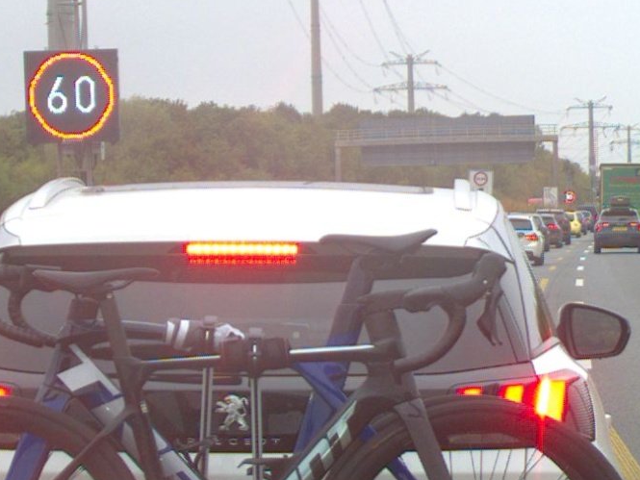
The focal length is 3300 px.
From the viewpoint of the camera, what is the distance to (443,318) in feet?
25.3

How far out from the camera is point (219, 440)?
6.83 meters

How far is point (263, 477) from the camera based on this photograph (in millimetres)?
7033

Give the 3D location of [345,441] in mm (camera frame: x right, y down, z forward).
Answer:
(51, 406, 6706)

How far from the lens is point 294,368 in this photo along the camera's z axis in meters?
6.51

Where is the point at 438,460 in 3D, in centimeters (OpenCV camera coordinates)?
(23, 43, 643)

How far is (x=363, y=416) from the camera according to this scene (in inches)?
266

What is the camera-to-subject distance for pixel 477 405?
690 cm

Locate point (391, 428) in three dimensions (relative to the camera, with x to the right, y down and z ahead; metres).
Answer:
(0.14, 0.37, 6.52)

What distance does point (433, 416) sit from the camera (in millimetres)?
6826

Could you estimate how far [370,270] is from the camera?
736 centimetres

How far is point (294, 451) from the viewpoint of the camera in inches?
259
